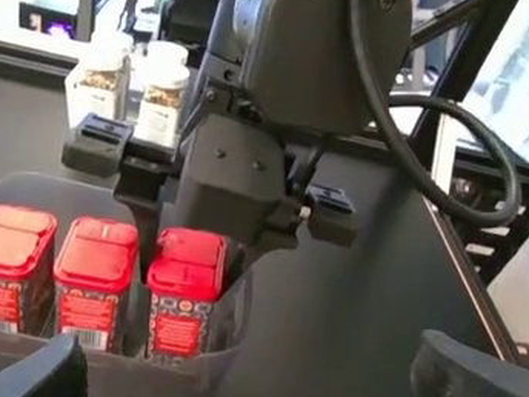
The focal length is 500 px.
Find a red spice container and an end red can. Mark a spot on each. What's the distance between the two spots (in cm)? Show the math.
Red spice container: at (5, 253), depth ≈ 30.7 cm
End red can: at (186, 270), depth ≈ 33.2 cm
Gap in the image plane ≈ 11.2 cm
Depth gap = 33.2 − 30.7 = 2.5 cm
Total distance = √(gap in the image plane² + depth gap²) = √(11.2² + 2.5²) = 11.5 cm
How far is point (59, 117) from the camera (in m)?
0.627
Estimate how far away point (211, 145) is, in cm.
25.6
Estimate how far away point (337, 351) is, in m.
0.429
